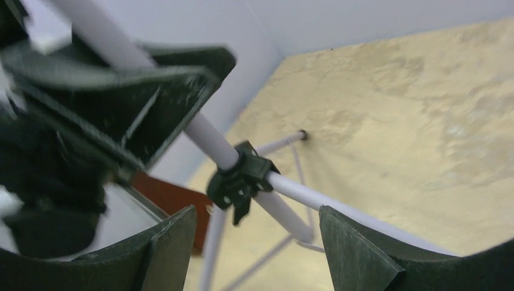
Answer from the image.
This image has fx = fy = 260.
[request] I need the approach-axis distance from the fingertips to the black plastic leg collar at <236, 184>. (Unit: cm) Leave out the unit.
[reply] 4.7
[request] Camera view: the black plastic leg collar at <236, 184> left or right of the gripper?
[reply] left
